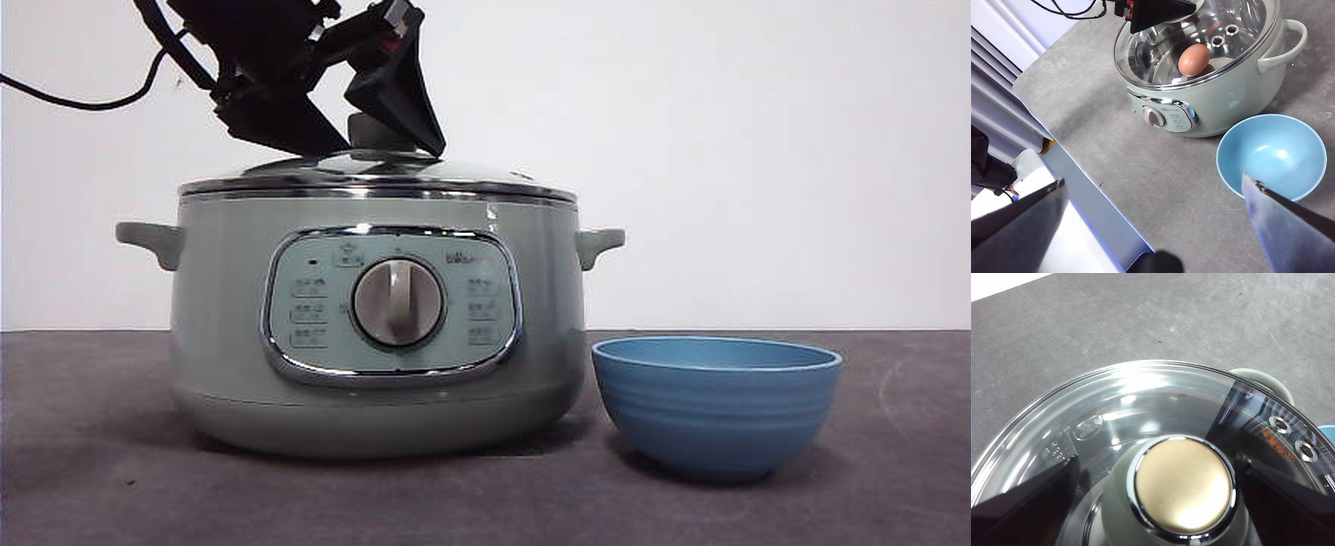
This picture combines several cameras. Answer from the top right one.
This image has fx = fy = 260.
In this image, the brown egg at (1194, 59) sits on the gripper's right.
To be aimed dead at the brown egg at (1194, 59), I should move in my camera view up.
The brown egg at (1194, 59) lies at roughly 40cm from the camera.
